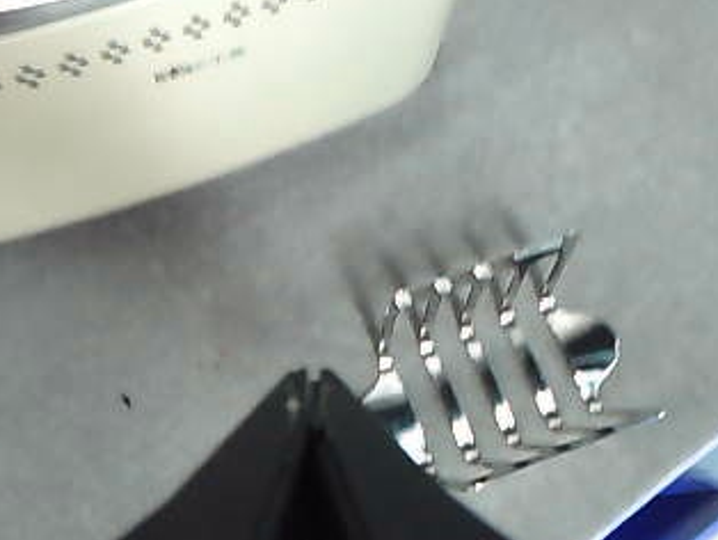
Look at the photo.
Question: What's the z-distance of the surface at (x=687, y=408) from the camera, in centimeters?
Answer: roughly 44.7 cm

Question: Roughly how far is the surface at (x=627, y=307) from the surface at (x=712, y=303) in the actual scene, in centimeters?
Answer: roughly 3.7 cm

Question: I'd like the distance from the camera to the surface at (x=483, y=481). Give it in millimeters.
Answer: roughly 429 mm

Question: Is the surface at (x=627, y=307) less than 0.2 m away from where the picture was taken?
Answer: no

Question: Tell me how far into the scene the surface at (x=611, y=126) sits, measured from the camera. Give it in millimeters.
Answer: roughly 485 mm

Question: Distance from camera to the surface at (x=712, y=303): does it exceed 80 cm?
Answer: no

